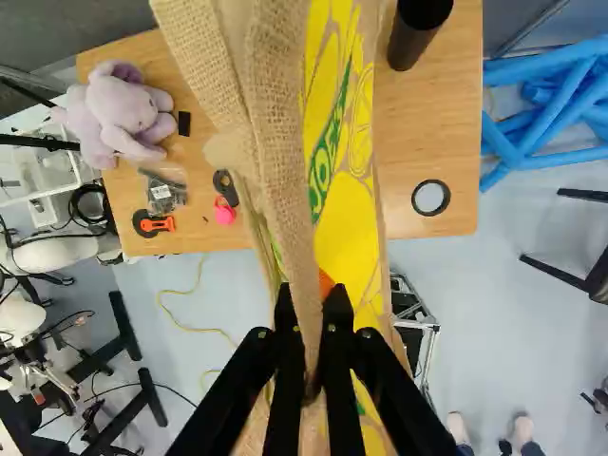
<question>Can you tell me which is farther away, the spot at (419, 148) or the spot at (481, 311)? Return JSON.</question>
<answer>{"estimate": "spot at (481, 311)"}</answer>
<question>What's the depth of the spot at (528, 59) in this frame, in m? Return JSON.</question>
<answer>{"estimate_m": 0.857}</answer>
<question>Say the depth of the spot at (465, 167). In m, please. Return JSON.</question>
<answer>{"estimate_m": 0.544}</answer>
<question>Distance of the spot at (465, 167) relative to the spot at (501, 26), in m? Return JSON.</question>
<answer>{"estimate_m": 0.680}</answer>
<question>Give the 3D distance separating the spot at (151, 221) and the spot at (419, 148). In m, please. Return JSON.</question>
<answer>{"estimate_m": 0.778}</answer>
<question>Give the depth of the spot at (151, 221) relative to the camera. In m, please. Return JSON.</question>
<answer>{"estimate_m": 0.685}</answer>
